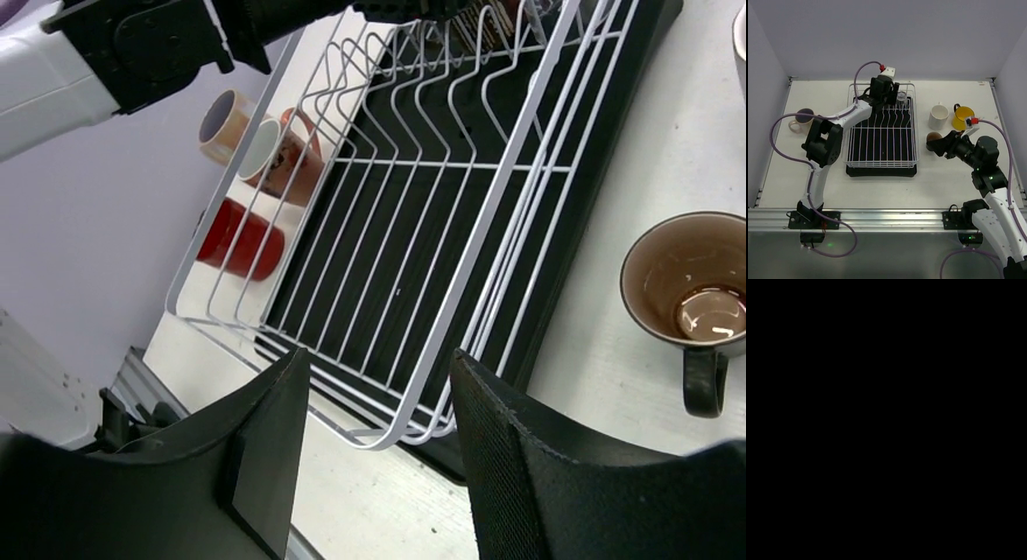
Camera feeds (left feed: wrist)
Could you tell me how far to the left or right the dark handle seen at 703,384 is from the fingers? Around 0.15 meters right.
